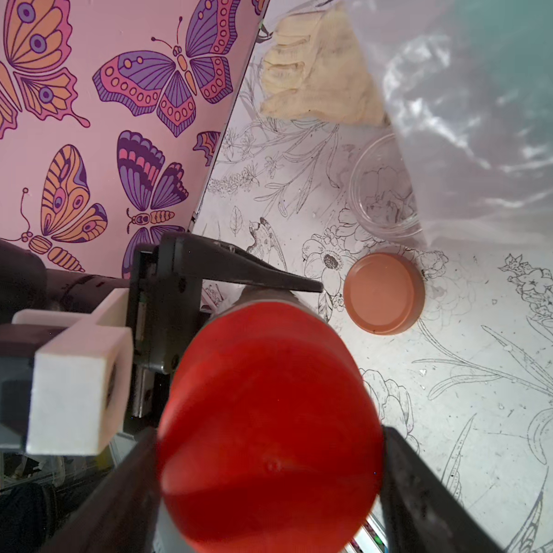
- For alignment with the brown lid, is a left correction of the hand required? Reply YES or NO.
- NO.
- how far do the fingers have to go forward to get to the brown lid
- Approximately 220 mm.
